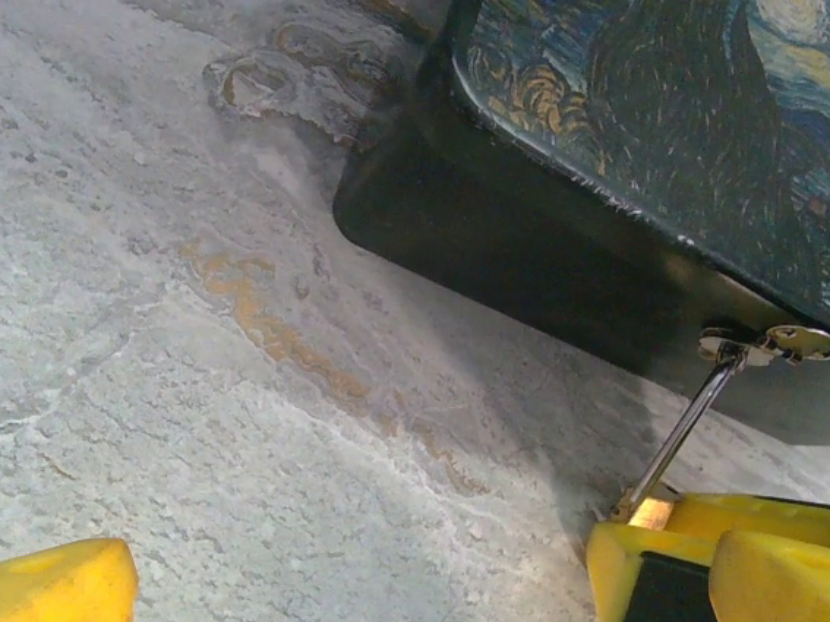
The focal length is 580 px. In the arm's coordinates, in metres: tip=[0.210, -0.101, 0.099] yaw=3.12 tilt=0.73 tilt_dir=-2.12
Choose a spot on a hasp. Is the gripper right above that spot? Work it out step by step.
Hasp: pixel (773, 346)
Spot straight below the gripper: (298, 514)
Error right in the picture ≈ 0.113 m
Error up in the picture ≈ 0.046 m
Picture right, in the arm's axes = (cos(yaw), sin(yaw)) = (cos(3.12), sin(3.12)) = (-1.000, 0.022)
Picture up, in the arm's axes = (-sin(yaw), cos(yaw)) = (-0.022, -1.000)
Move = error right × picture right + error up × picture up = 0.113 × (-1.000, 0.022) + 0.046 × (-0.022, -1.000) = (-0.114, -0.044) m
Goal = tip + move = (0.210, -0.101) + (-0.114, -0.044) = (0.096, -0.145) m
Distance to move = √((-0.114)² + (-0.044)²) = 0.122 m
Lined up (within 0.02 m)? 0.122 ≥ 0.02, so no
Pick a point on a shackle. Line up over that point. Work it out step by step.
Shackle: pixel (690, 425)
Spot straight below the gripper: (298, 514)
Error right in the picture ≈ 0.115 m
Error up in the picture ≈ 0.026 m
Picture right, in the arm's axes = (cos(yaw), sin(yaw)) = (cos(3.12), sin(3.12)) = (-1.000, 0.022)
Picture up, in the arm's axes = (-sin(yaw), cos(yaw)) = (-0.022, -1.000)
Move = error right × picture right + error up × picture up = 0.115 × (-1.000, 0.022) + 0.026 × (-0.022, -1.000) = (-0.116, -0.023) m
Goal = tip + move = (0.210, -0.101) + (-0.116, -0.023) = (0.094, -0.124) m
Distance to move = √((-0.116)² + (-0.023)²) = 0.118 m
Lined up already (within 0.02 m)? 0.118 ≥ 0.02, so no
